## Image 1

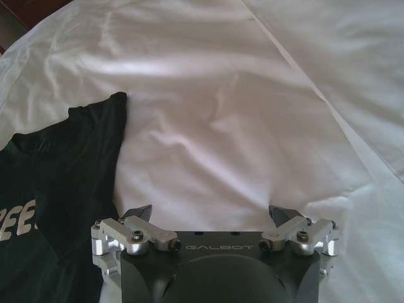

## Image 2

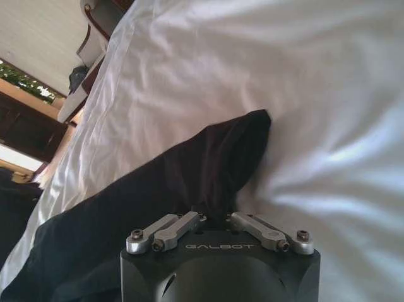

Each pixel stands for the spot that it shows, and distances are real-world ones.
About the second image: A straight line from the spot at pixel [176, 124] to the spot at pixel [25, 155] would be 4789 millimetres long.
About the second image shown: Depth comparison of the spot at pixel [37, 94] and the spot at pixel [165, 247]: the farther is the spot at pixel [37, 94].
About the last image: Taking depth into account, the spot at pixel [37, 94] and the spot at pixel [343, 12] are 5850 millimetres apart.
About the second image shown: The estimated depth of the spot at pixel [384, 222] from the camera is 144 millimetres.
